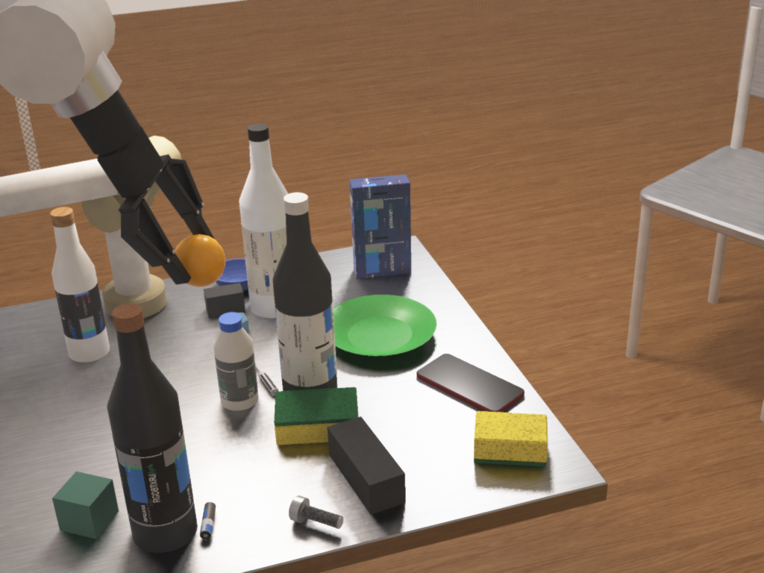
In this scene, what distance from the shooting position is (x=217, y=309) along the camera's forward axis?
164.7 cm

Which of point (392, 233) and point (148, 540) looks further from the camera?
point (392, 233)

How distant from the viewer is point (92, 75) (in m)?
1.071

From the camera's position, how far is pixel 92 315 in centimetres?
152.6

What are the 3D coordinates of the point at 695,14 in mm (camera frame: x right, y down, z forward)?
(1588, -1376, 5355)

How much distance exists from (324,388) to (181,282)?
29.6 centimetres

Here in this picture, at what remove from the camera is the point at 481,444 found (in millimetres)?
1314

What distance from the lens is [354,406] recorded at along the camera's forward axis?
1.379 metres

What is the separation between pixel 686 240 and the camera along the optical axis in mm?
3257

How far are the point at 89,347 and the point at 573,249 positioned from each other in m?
1.973

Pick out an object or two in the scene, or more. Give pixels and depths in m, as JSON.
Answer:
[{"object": "bolt", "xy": [312, 513], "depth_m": 1.230}, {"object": "bottle", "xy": [262, 222], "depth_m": 1.564}]

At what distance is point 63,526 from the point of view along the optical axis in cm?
124.1

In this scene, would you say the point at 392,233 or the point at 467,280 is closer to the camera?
the point at 392,233

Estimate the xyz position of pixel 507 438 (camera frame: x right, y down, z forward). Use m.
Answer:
(0.156, 0.188, 1.311)

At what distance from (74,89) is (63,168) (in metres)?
0.506

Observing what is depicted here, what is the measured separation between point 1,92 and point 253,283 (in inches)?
135.19

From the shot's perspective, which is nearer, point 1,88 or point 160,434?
point 160,434

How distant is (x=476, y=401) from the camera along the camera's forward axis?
56.34 inches
